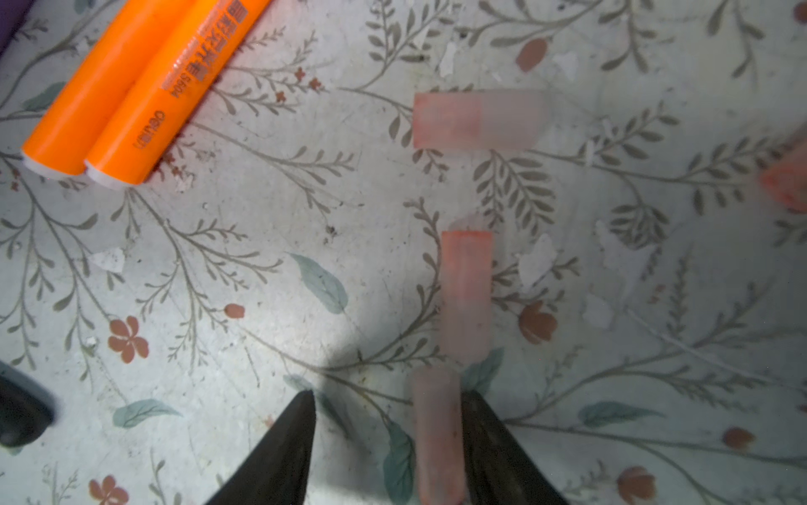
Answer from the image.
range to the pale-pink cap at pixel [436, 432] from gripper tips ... 1.9 cm.
